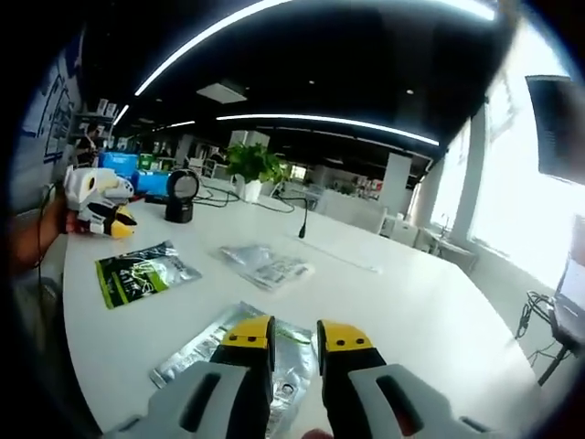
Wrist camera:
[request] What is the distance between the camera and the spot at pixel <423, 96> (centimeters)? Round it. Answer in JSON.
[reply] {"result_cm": 203}
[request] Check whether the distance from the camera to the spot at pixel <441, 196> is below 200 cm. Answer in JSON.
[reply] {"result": false}
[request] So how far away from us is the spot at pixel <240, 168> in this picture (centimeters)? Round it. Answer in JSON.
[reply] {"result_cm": 91}
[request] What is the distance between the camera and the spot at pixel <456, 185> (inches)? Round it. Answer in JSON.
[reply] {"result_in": 88}
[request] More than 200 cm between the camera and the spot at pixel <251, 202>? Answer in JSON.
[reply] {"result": false}
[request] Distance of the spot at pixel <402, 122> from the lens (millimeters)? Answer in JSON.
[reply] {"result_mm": 3034}
